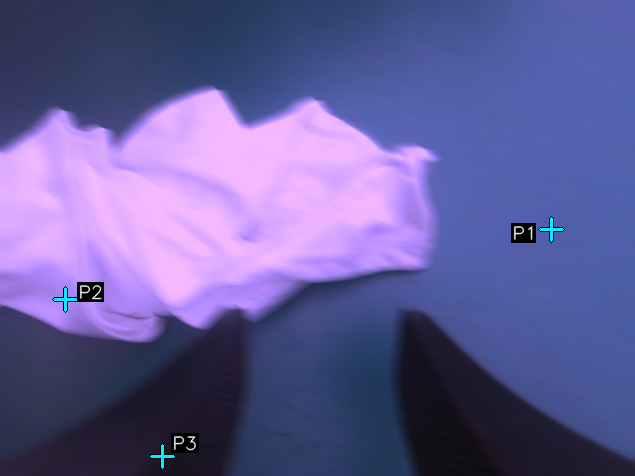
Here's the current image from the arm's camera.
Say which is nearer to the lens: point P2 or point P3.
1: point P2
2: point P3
2
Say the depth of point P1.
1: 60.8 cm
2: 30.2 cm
2
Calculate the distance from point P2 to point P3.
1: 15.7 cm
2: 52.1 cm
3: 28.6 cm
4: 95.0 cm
3
